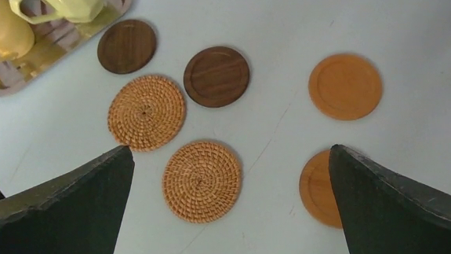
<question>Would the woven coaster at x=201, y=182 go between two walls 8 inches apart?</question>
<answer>Yes.</answer>
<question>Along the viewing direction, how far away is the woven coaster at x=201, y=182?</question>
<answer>Maybe 41.3 centimetres.</answer>
